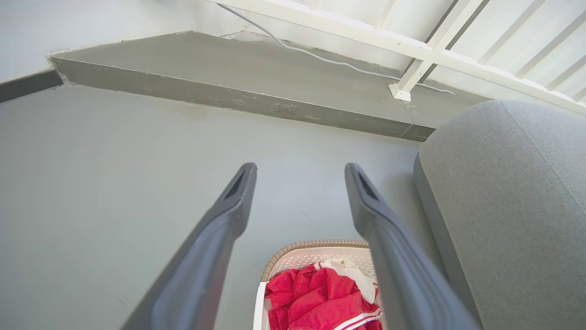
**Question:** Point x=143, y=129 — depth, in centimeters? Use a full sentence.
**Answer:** Relative to the camera, point x=143, y=129 sits at a depth of 54.5 cm.

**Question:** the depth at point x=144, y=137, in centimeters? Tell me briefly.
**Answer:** The camera is separated from point x=144, y=137 by 53.3 cm.

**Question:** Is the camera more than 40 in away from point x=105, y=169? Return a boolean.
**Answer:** False

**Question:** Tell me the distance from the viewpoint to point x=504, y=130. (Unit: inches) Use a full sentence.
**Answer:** The estimated depth of point x=504, y=130 from the camera is 16.1 in.

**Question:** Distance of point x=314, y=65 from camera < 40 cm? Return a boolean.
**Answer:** False

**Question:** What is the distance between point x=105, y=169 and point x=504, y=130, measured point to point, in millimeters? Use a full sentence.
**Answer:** A string stretched from point x=105, y=169 to point x=504, y=130 would measure 811 mm.

